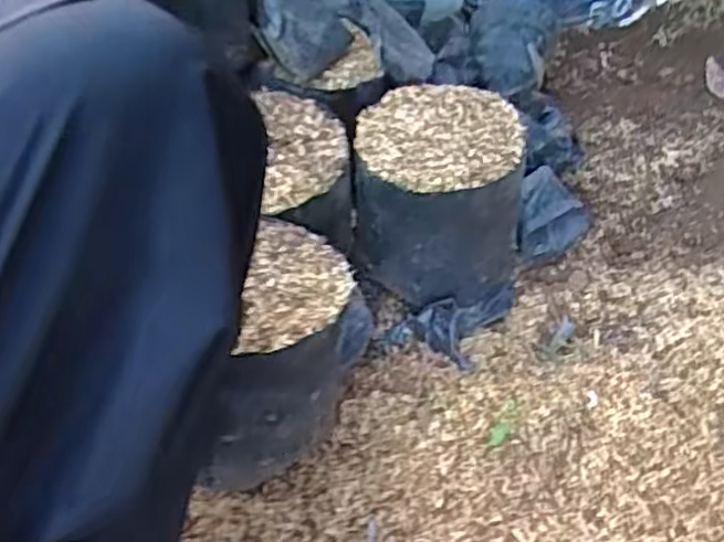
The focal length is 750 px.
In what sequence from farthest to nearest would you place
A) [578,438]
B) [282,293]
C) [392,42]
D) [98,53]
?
[392,42], [578,438], [282,293], [98,53]

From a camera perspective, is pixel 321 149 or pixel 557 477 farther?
pixel 321 149

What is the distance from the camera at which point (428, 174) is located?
656 mm

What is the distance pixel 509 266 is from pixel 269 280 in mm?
307

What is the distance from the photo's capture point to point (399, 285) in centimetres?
74.5

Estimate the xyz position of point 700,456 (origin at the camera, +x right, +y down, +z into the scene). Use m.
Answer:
(0.288, 0.158, 0.613)

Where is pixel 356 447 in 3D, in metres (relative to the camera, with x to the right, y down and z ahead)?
(-0.004, 0.153, 0.647)

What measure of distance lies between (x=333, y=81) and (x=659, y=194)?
1.546 ft

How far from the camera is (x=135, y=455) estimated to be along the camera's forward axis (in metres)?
0.32

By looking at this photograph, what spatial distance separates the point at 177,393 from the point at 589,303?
0.55 metres

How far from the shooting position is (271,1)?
2.440 ft

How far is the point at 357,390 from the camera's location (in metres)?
0.69

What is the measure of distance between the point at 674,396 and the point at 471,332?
19.5 centimetres

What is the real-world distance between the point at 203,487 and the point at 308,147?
0.30 m

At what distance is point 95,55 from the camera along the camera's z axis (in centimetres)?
31.1

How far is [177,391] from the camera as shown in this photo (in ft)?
1.05

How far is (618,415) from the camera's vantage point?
0.64m

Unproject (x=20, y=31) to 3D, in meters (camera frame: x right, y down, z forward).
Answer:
(-0.136, -0.096, 0.318)

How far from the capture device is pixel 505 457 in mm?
601

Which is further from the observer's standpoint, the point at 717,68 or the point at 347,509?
the point at 717,68

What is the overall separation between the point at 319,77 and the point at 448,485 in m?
0.42

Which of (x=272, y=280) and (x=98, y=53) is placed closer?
(x=98, y=53)

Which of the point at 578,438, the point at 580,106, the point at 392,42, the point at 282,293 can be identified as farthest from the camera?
the point at 580,106
